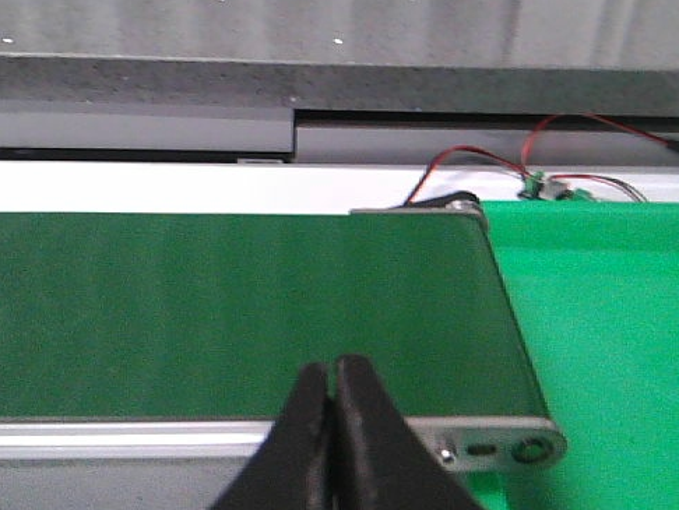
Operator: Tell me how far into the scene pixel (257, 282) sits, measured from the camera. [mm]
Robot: 337
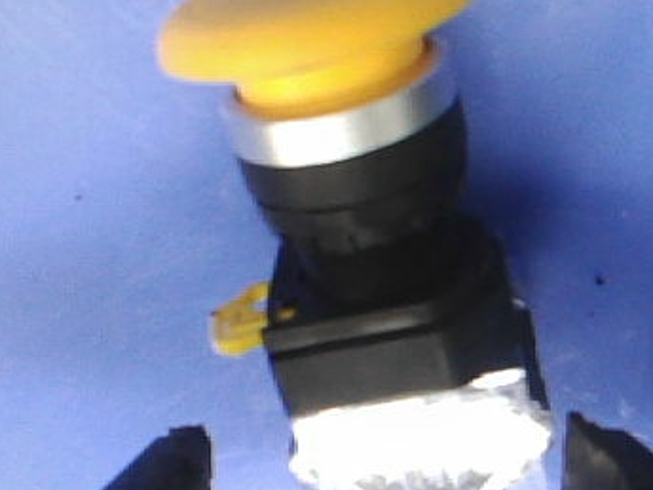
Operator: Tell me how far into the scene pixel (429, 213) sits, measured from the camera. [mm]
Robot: 111
